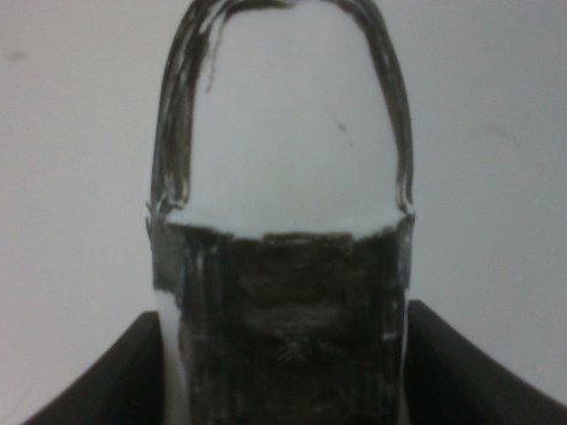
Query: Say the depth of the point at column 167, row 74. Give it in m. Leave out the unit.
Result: 0.168
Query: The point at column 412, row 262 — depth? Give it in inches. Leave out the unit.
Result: 7.2
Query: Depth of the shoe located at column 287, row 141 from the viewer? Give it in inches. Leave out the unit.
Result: 3.6
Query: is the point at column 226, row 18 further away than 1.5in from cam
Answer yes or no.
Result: yes
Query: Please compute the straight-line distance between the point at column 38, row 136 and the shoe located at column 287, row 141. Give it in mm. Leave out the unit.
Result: 105
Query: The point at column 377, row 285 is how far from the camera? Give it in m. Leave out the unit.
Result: 0.179
